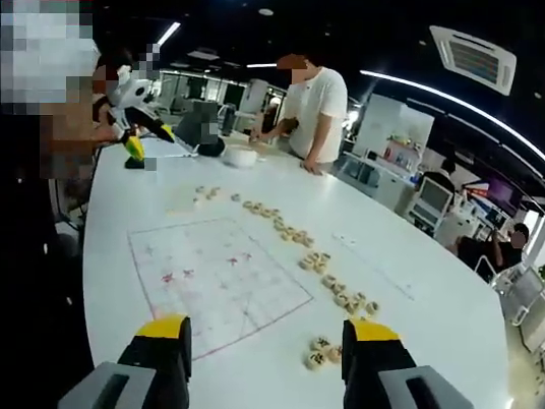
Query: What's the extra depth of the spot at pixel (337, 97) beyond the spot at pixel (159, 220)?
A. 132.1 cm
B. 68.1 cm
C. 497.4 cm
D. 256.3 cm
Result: B
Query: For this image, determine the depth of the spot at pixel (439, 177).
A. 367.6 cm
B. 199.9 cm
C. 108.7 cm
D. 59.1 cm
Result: B
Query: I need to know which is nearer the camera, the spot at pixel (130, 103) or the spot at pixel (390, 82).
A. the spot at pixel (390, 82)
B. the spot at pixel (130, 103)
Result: B
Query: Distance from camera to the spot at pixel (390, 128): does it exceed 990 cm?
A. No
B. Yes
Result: A
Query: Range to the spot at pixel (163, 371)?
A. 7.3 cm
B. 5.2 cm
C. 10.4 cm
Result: B
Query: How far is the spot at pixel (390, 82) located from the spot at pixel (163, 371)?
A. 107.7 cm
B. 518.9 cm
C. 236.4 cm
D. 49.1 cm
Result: B
